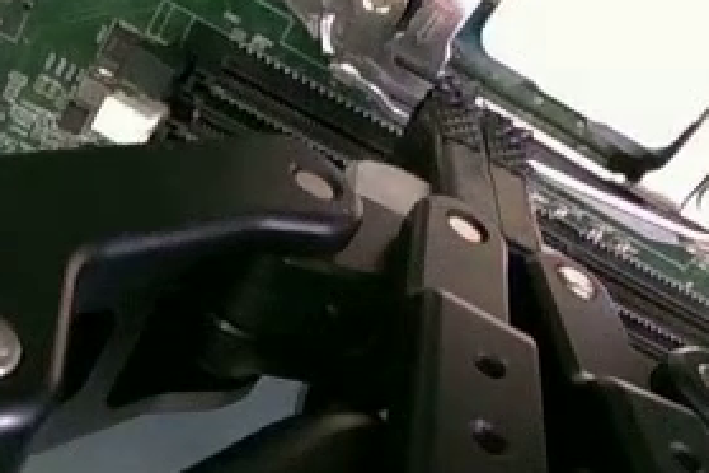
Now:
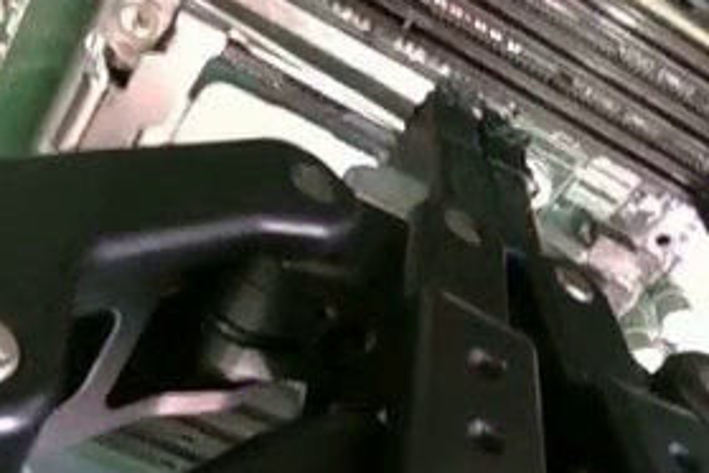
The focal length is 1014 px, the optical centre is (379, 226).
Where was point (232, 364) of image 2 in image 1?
moved
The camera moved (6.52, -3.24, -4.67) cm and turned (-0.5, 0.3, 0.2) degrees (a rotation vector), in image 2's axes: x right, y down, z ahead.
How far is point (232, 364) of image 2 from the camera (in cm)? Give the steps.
Same point in image 1: it moved, so can't triangulate
Estimated depth ≈ 10.8 cm
